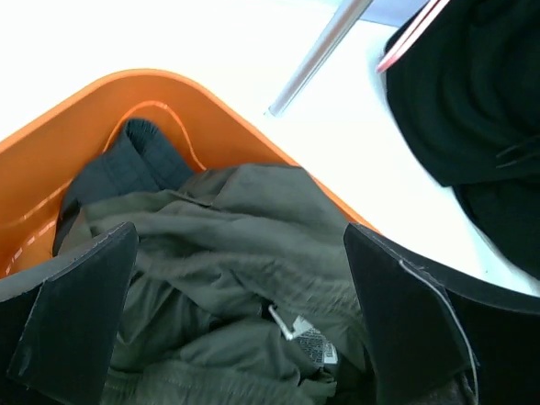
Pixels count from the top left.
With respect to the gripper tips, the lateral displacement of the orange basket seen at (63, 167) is 17.6 centimeters left.
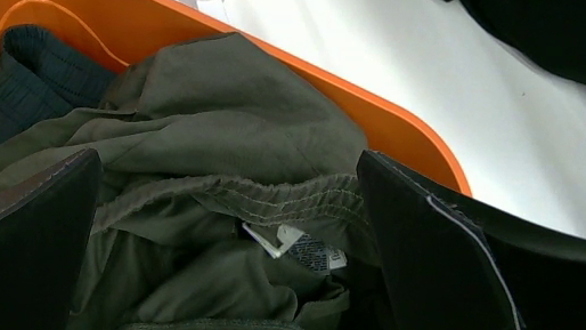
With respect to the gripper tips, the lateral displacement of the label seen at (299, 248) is 4.4 centimeters right.
